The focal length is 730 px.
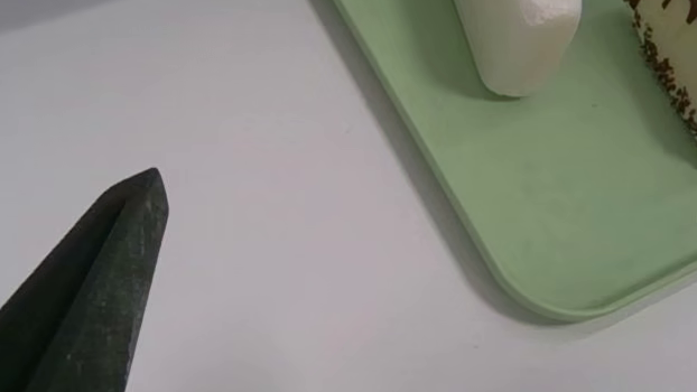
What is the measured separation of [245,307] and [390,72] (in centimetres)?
12.4

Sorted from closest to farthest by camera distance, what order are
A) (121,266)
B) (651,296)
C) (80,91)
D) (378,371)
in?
(121,266), (378,371), (651,296), (80,91)

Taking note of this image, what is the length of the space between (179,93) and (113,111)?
0.028 meters

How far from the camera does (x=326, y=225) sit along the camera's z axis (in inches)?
11.39

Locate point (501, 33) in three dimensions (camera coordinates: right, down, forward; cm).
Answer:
(6.3, -6.6, 29.4)

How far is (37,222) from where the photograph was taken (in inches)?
11.08

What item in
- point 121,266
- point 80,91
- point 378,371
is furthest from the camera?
point 80,91

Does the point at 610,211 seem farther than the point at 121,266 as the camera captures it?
Yes

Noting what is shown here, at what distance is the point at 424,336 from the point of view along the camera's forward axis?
0.270 m

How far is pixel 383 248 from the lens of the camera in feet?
0.939

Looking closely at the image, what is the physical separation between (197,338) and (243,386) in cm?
2.5

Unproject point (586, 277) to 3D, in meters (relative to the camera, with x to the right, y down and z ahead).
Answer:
(0.095, 0.033, 0.284)

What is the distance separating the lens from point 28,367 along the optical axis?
0.081m

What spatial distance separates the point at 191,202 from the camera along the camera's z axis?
0.290 m

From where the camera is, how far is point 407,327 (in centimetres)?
27.2

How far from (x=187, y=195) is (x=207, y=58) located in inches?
2.69

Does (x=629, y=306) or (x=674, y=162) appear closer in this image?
(x=629, y=306)

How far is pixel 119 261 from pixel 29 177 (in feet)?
0.695

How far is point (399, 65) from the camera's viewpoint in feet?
1.071

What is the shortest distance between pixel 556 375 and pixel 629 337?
0.035 metres

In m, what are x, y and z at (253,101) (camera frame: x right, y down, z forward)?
(-0.040, -0.040, 0.315)

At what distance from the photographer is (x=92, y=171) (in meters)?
0.293

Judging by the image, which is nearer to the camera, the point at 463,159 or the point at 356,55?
the point at 463,159
